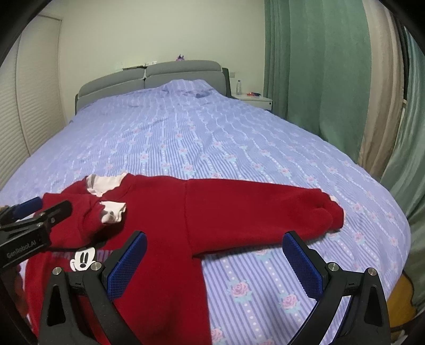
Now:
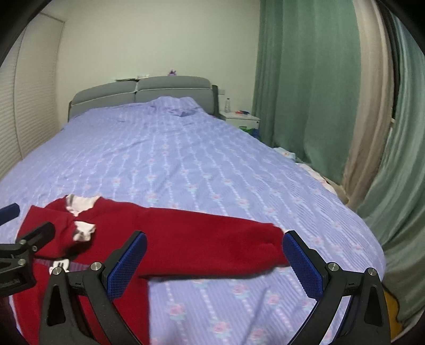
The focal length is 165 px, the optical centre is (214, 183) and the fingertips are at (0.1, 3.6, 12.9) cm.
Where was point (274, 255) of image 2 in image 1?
[327, 219]
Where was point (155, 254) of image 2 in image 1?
[205, 227]
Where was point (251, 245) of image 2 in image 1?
[304, 210]
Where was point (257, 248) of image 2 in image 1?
[311, 212]
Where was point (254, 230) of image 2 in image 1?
[304, 195]
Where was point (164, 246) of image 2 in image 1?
[217, 217]
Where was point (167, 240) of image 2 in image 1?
[218, 210]
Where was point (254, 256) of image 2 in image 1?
[310, 221]
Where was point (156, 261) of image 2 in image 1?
[207, 234]
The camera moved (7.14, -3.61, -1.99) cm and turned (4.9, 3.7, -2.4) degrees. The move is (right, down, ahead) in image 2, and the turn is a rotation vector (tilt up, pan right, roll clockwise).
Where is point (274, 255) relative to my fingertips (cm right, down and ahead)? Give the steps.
In image 1: (327, 219)
Lens distortion: too large to triangulate
Depth ~ 24.9 cm
Right of the camera ~ 10.2 cm
Down from the camera ~ 12.4 cm
From the fingertips = (right, down, depth) - fingertips = (10.2, 12.4, 24.9) - (0.1, 3.6, 12.9) = (10.1, 8.8, 12.0) cm
Between the fingers? no
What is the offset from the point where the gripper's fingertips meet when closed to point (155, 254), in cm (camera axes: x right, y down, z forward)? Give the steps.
In image 1: (205, 227)
Lens distortion: too large to triangulate
Depth ~ 23.7 cm
Right of the camera ~ -9.5 cm
Down from the camera ~ 11.6 cm
From the fingertips = (right, down, depth) - fingertips = (-9.5, 11.6, 23.7) - (0.1, 3.6, 12.9) = (-9.6, 8.0, 10.8) cm
Between the fingers? no
